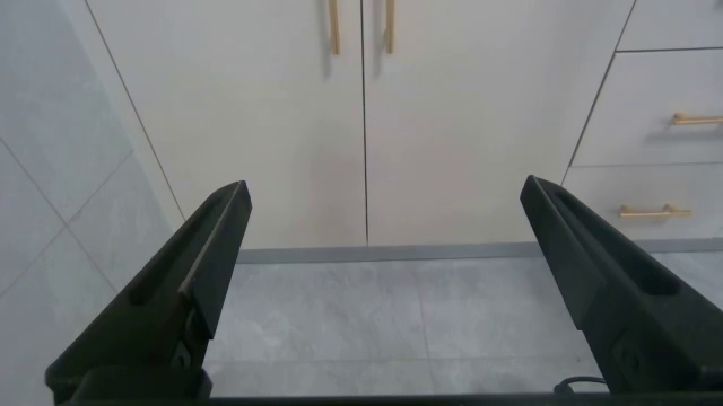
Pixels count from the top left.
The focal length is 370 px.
[INFO] additional distance pixel (716, 197) beyond pixel (607, 41): 25 centimeters
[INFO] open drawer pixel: not in view
[INFO] camera range to the double cabinet doors @ (362, 113): 64 centimeters
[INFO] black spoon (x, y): not in frame
